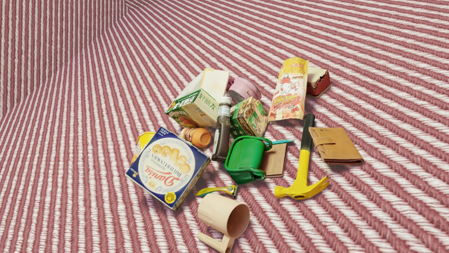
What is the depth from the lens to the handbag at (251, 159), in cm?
89.8
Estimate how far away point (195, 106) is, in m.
1.065
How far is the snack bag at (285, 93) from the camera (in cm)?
102.7
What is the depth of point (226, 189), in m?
0.884
